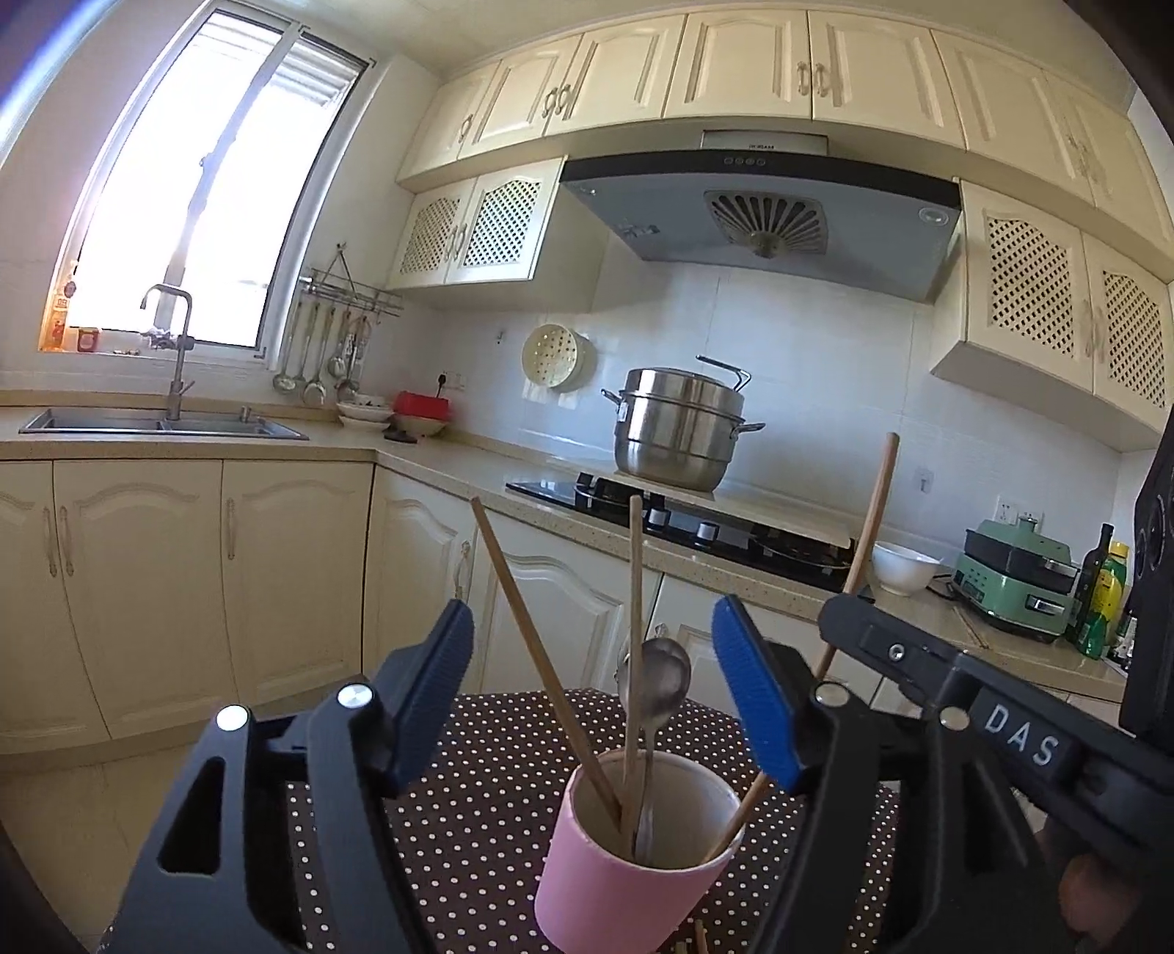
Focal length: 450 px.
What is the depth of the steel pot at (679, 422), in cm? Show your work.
Real size ≈ 29.6 cm
Edge pixels: (614, 442), (740, 416)
Size in the image = √((740 − 614)² + (442 − 416)²) = 129 px
Depth = focal length × real size / size in the image = 450 × 29.6 / 129 = 103.3 cm
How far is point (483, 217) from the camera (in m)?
1.298
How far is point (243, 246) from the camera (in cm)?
104.7
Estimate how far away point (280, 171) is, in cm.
102.4
